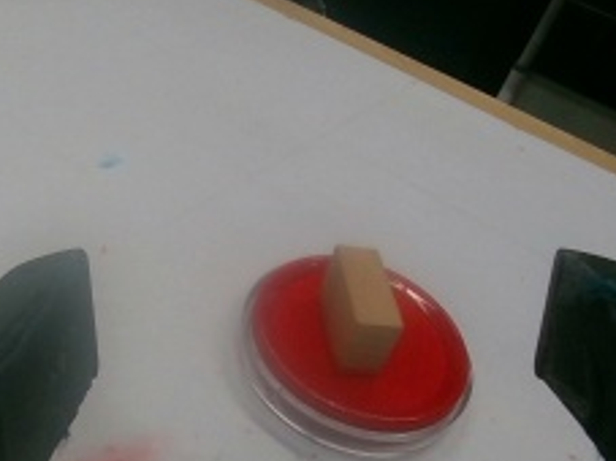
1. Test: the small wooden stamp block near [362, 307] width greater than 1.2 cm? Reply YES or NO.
YES
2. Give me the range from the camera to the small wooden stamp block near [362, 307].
Roughly 17.2 cm from the viewpoint.
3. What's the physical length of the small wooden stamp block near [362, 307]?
I'd put the small wooden stamp block near [362, 307] at 4.0 cm.
